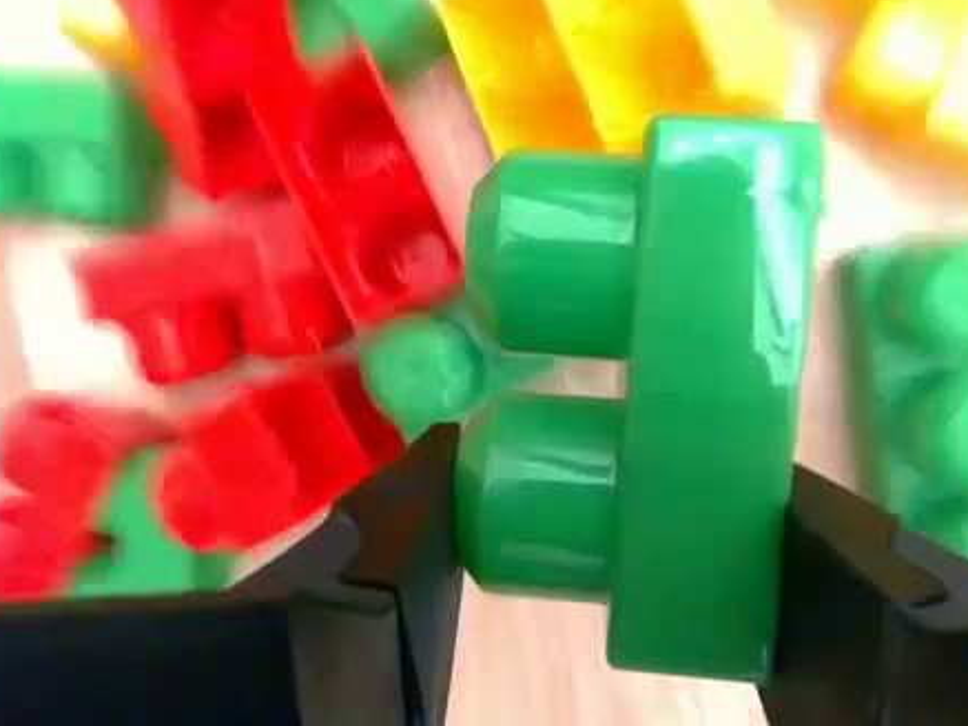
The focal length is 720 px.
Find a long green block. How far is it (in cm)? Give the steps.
Location: (40, 142)
Opposite edges: (15, 213), (27, 72)
Apparent size = √((27 − 15)² + (213 − 72)²) = 142 px
Actual size ≈ 3.8 cm
Depth = focal length × actual size / apparent size = 720 × 3.8 / 142 = 19.3 cm
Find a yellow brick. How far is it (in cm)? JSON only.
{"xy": [515, 63], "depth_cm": 17.5}
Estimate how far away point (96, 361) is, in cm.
21.5
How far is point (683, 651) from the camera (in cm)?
8.0
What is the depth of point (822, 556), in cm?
7.3
